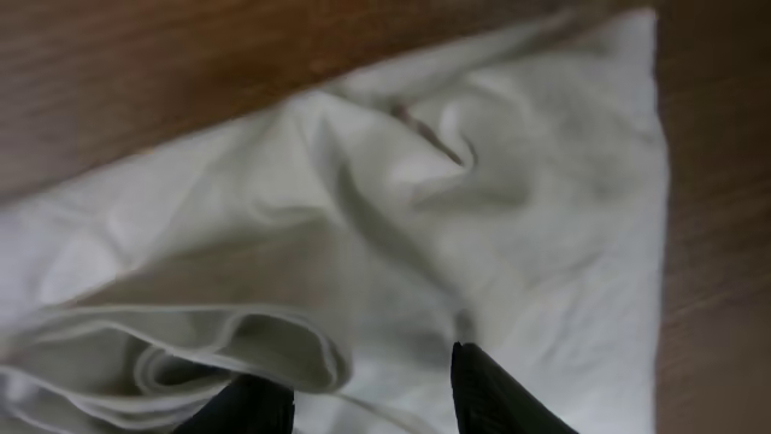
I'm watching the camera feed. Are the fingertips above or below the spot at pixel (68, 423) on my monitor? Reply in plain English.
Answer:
In the image, the fingertips are above the spot at pixel (68, 423).
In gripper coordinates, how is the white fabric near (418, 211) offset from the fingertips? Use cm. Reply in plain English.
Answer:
Roughly 1.1 cm to the right, 2.2 cm up and 3.8 cm forward.
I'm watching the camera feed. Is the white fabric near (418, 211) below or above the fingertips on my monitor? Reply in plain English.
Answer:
In the image, the white fabric near (418, 211) is above the fingertips.
